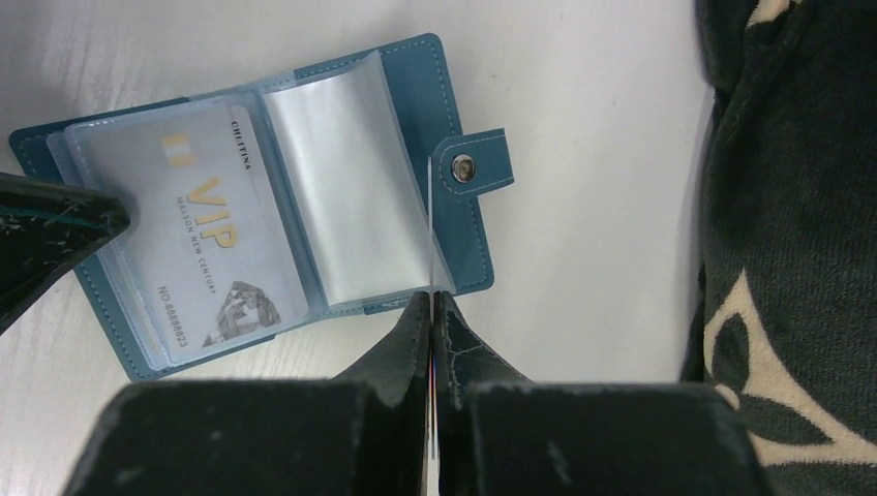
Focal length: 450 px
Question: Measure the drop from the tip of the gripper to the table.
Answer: 7.1 cm

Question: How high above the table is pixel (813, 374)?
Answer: 8.4 cm

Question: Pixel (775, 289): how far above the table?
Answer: 6.2 cm

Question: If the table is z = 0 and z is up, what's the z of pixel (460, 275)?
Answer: 4.8 cm

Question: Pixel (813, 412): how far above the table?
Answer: 8.6 cm

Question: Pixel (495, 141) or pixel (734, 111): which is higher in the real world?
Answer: pixel (495, 141)

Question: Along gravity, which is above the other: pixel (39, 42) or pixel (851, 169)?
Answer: pixel (851, 169)

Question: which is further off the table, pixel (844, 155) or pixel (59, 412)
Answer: pixel (844, 155)

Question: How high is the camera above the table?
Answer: 20.3 cm

